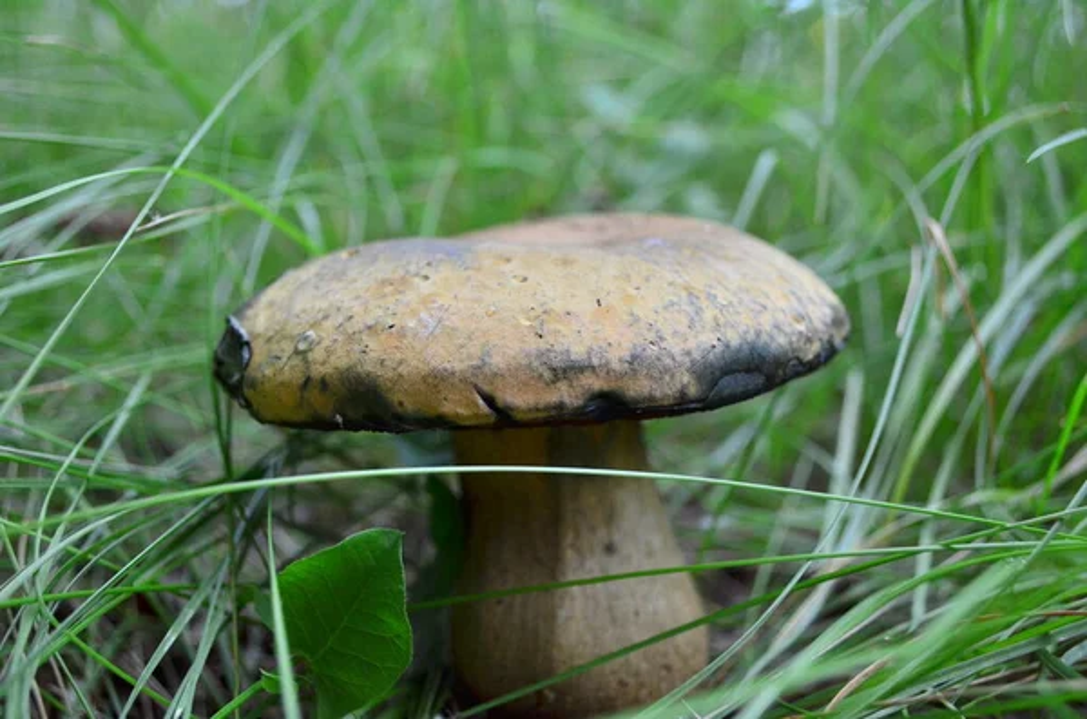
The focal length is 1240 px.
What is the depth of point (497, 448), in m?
0.249
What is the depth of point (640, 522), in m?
0.261
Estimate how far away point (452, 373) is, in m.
0.202
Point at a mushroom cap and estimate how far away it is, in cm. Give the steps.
Pixel: (531, 328)
Opposite edges: (216, 350), (841, 306)
Size in pixels = √((841 - 216)² + (350 - 306)²) = 627 px
Actual size ≈ 10.8 cm
Distance from the camera = focal length × actual size / size in pixels = 1240 × 10.8 / 627 = 21.4 cm
